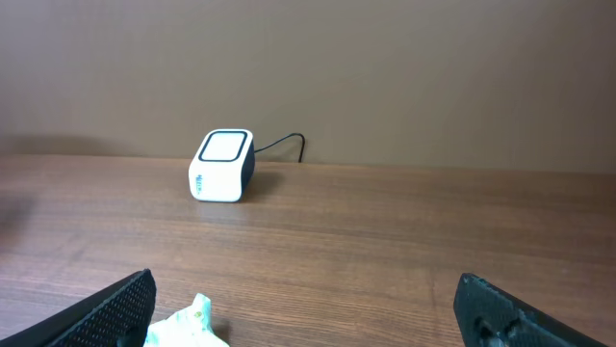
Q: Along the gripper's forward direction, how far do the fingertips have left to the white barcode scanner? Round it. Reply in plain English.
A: 38 centimeters more.
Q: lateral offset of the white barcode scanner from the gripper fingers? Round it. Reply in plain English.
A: 13 centimeters to the left.
